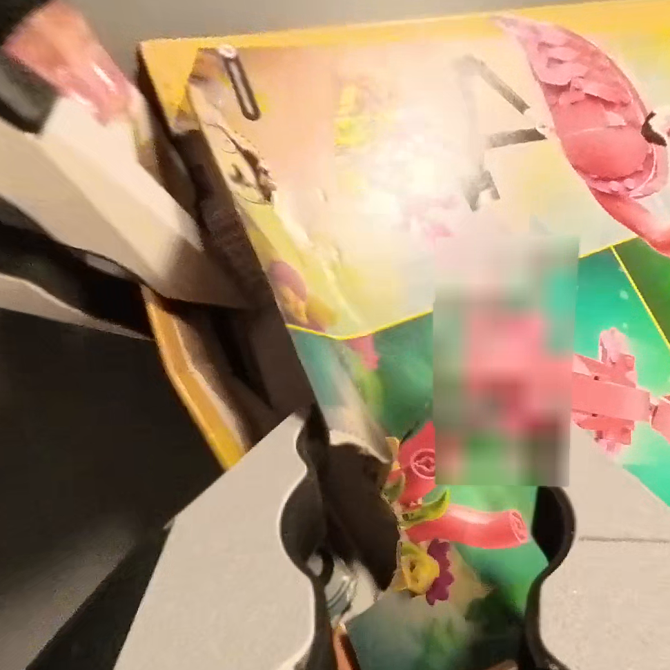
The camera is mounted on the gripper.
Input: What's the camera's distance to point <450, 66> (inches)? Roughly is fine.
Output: 7
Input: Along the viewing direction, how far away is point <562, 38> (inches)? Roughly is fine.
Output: 8
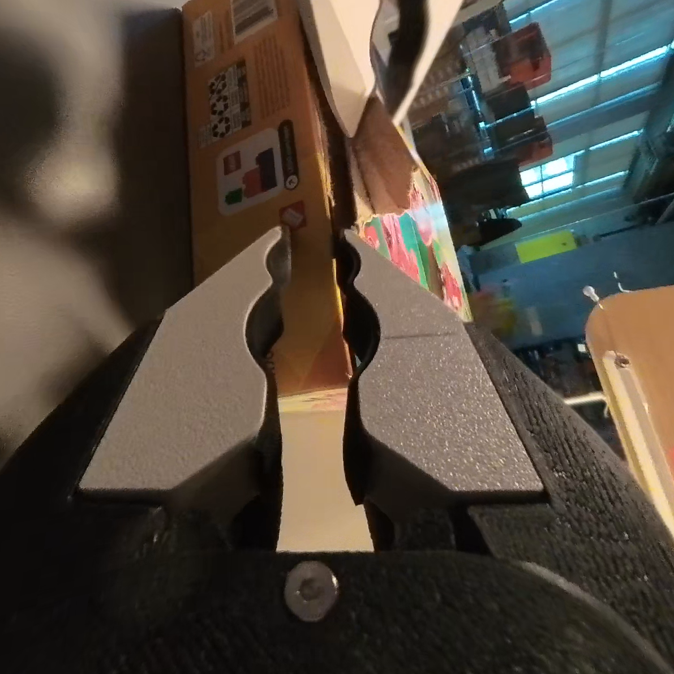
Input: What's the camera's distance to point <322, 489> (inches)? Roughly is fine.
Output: 9
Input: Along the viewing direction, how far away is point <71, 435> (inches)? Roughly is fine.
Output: 3
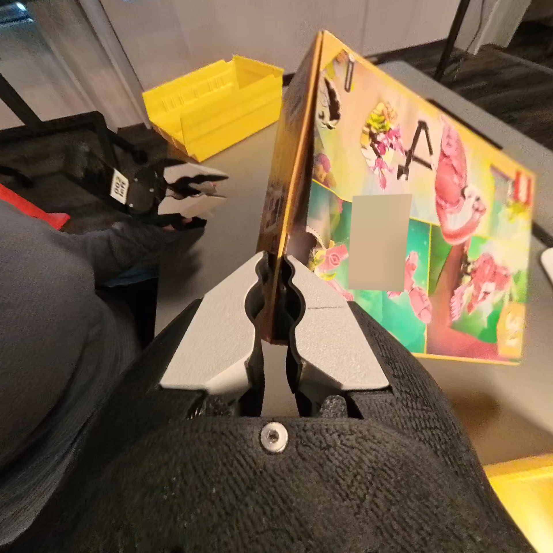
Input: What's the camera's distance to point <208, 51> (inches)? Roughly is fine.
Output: 87
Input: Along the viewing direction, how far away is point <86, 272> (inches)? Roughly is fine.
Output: 13
